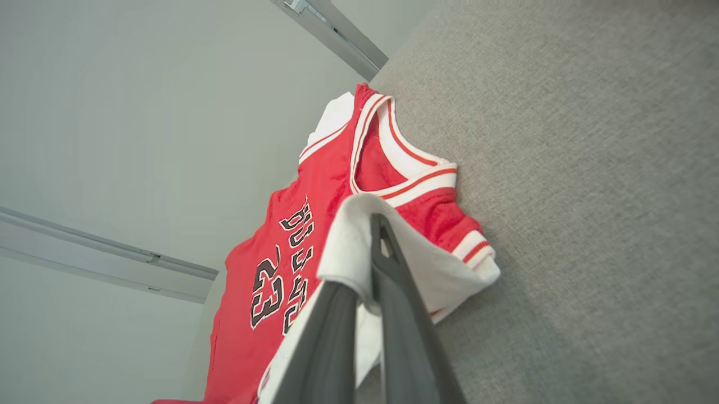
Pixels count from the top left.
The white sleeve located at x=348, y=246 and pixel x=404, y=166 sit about 15 centimetres from each other.
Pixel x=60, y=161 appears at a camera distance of 74 centimetres.
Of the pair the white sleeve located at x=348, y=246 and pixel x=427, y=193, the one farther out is pixel x=427, y=193.
